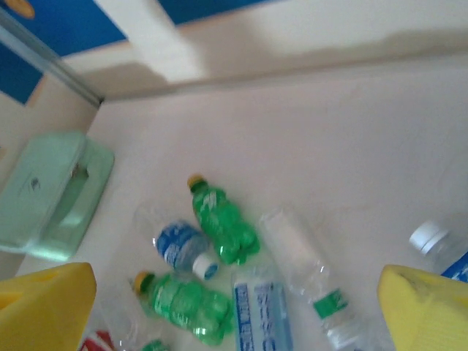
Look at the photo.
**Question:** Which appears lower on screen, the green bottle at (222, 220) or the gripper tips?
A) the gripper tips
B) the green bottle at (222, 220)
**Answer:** A

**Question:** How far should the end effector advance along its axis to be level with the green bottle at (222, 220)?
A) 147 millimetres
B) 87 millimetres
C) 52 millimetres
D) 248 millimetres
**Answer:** D

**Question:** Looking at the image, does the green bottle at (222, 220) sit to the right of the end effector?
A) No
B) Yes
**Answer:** A

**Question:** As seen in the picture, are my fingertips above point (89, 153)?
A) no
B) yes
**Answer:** A

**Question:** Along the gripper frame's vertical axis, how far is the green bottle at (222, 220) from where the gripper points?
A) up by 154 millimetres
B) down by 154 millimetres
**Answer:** B

